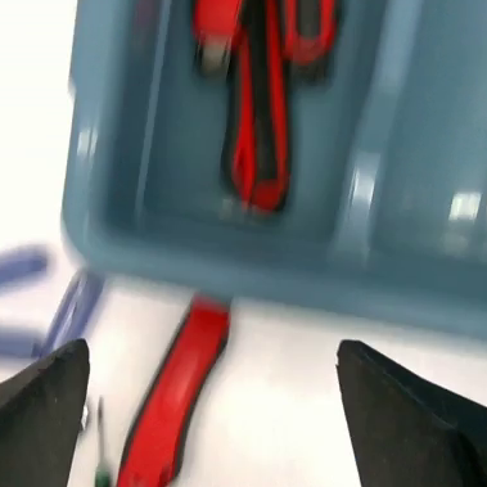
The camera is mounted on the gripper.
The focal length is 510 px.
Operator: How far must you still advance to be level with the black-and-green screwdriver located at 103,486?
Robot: Still 0.041 m.
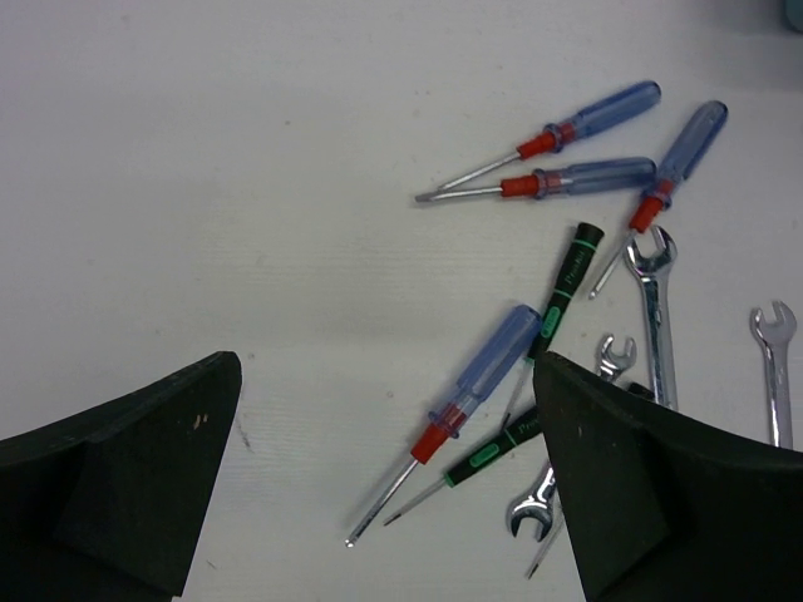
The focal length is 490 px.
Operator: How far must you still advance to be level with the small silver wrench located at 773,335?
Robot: Still 0.113 m.
